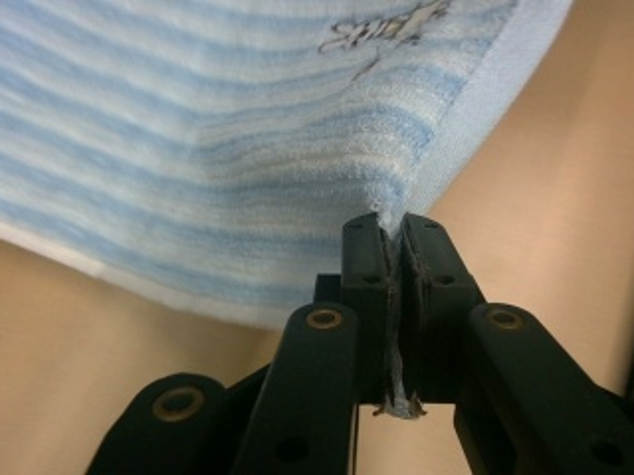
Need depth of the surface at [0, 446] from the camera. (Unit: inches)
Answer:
About 7 in.
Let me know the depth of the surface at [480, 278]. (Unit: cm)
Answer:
About 21 cm.
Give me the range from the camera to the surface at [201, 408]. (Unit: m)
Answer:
About 0.06 m.
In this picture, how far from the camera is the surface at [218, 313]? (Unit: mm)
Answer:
About 201 mm.
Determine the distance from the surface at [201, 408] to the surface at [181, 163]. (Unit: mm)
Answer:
About 183 mm.
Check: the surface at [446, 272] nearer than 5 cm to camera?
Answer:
Nope.
